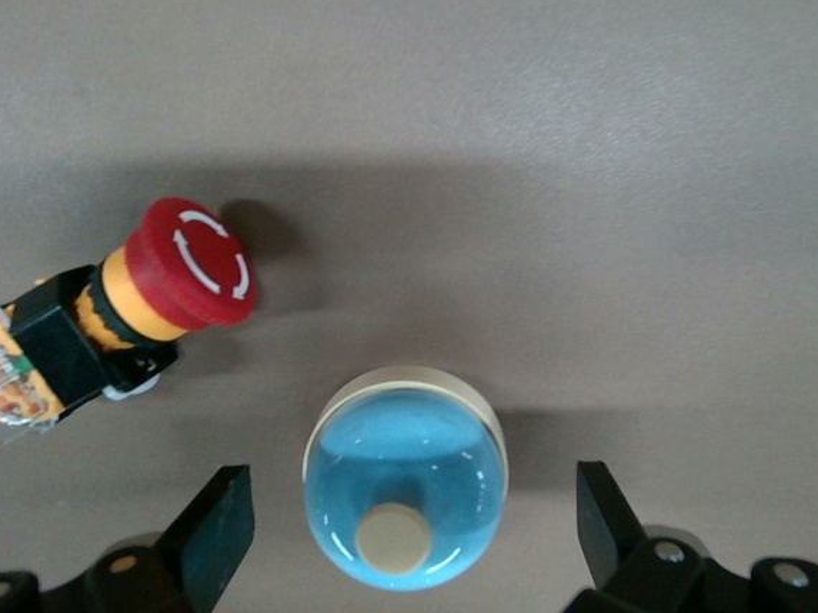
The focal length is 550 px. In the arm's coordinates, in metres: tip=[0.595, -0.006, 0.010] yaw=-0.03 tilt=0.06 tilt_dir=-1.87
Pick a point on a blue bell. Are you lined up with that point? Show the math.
Blue bell: pixel (403, 480)
Going straight down, the gripper lands at: (413, 473)
Gap right in the image ≈ -0.001 m
Gap up in the image ≈ 0.008 m
Image right, in the arm's axes = (cos(yaw), sin(yaw)) = (cos(-0.03), sin(-0.03)) = (1.000, -0.030)
Image up, in the arm's axes = (-sin(yaw), cos(yaw)) = (0.030, 1.000)
Move = gap right × image right + gap up × image up = -0.001 × (1.000, -0.030) + 0.008 × (0.030, 1.000) = (-0.001, 0.008) m
Target = tip + move = (0.595, -0.006) + (-0.001, 0.008) = (0.594, 0.002) m
Distance to move = √((-0.001)² + 0.008²) = 0.008 m
Lined up (within 0.02 m)? 0.008 < 0.02, so yes
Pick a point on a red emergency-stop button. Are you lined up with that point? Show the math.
Red emergency-stop button: pixel (133, 300)
Going straight down, the gripper lands at: (413, 473)
Gap right in the image ≈ -0.068 m
Gap up in the image ≈ 0.057 m
Image right, in the arm's axes = (cos(yaw), sin(yaw)) = (cos(-0.03), sin(-0.03)) = (1.000, -0.030)
Image up, in the arm's axes = (-sin(yaw), cos(yaw)) = (0.030, 1.000)
Move = gap right × image right + gap up × image up = -0.068 × (1.000, -0.030) + 0.057 × (0.030, 1.000) = (-0.066, 0.059) m
Target = tip + move = (0.595, -0.006) + (-0.066, 0.059) = (0.529, 0.053) m
Distance to move = √((-0.066)² + 0.059²) = 0.089 m
Lined up (within 0.02 m)? 0.089 ≥ 0.02, so no
